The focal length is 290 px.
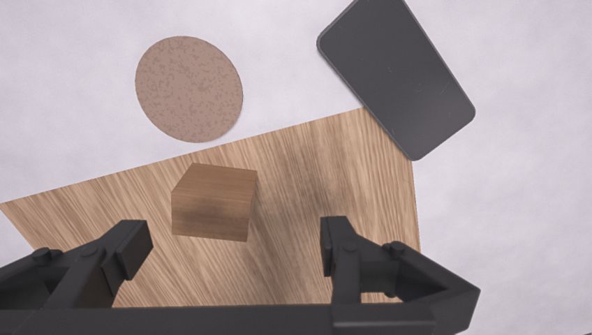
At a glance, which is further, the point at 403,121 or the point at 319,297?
the point at 319,297

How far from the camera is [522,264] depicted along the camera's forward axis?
1.146ft

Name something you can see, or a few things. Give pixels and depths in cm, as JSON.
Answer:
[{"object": "phone", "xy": [396, 74], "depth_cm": 24.2}, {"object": "coaster", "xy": [188, 88], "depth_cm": 24.6}, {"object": "block", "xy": [213, 202], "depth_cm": 23.2}]

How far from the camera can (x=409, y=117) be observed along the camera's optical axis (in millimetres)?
258

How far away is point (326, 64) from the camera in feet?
0.805

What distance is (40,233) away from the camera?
30.8cm

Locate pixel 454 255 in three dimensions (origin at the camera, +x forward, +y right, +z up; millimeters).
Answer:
(340, 186, -104)

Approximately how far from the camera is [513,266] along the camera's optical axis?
35.0 centimetres

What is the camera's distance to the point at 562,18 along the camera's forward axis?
23.6 cm

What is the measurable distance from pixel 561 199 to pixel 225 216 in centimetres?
35.2

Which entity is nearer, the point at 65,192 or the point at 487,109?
the point at 487,109

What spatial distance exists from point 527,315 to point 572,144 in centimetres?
24.8

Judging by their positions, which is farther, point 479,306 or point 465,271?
point 479,306

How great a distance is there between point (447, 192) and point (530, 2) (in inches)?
6.91

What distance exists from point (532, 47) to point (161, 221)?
382 millimetres

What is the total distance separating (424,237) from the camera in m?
0.327

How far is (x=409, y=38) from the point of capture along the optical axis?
0.231m

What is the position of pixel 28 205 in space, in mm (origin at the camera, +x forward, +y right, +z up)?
(293, -271, -39)
